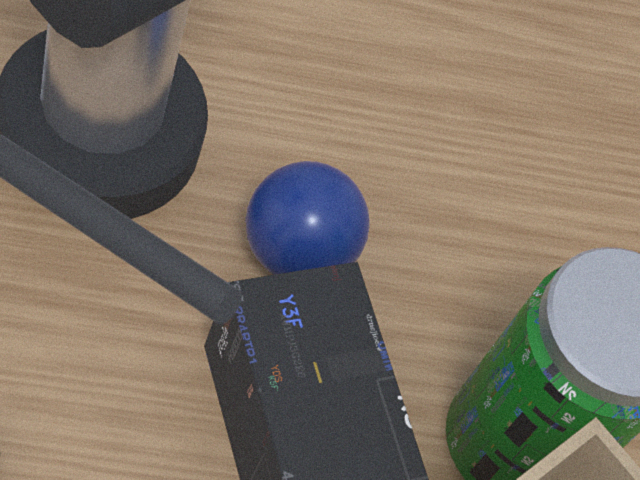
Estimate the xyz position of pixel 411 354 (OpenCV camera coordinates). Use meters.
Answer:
(0.050, 0.063, 0.808)

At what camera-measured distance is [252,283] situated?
72.0 cm

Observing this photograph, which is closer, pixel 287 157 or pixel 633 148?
pixel 287 157

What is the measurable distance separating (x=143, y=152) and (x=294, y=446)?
0.197 metres

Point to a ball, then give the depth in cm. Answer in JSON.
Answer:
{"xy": [306, 218], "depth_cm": 76.1}

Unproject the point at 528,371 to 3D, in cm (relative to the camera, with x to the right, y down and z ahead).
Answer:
(9.6, 6.0, 67.6)

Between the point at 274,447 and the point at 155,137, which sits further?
the point at 155,137

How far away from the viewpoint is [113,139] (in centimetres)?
77.5

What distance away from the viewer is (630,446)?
2.657 feet

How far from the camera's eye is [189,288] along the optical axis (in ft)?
1.185

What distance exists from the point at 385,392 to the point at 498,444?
0.216 feet

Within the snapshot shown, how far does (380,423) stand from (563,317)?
10.4 cm

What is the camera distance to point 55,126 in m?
0.782

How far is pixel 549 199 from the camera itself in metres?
0.879

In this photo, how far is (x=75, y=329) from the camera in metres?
0.771

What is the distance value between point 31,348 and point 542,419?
0.867ft

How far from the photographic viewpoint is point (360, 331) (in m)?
0.720

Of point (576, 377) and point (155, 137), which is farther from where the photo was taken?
point (155, 137)
